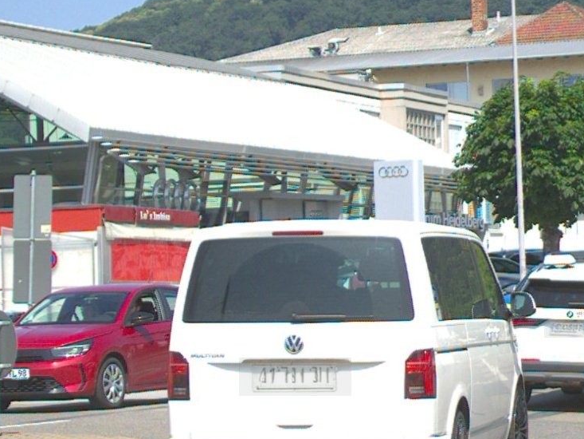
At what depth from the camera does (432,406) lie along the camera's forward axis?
17156 millimetres

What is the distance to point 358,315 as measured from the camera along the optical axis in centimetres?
1709

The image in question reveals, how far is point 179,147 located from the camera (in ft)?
222

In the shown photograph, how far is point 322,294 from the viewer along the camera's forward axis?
17.3 m

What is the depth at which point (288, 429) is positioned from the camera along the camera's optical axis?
679 inches

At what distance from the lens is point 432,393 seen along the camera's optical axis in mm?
17123

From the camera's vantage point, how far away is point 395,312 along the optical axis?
17173mm

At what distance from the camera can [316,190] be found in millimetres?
72742

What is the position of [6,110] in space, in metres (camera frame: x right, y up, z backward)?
(-6.86, 2.59, -66.52)

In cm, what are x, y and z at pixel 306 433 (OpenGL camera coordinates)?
(9, -133, -1719)

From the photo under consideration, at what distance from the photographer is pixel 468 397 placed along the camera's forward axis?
57.5 feet
